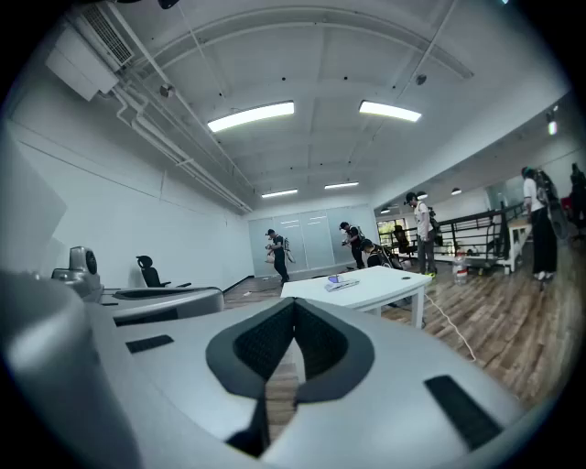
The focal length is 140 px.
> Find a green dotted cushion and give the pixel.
I can't see the green dotted cushion here.
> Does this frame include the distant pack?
Yes.
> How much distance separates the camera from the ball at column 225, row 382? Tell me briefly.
I can't answer that: there isn't a ball in the photo.
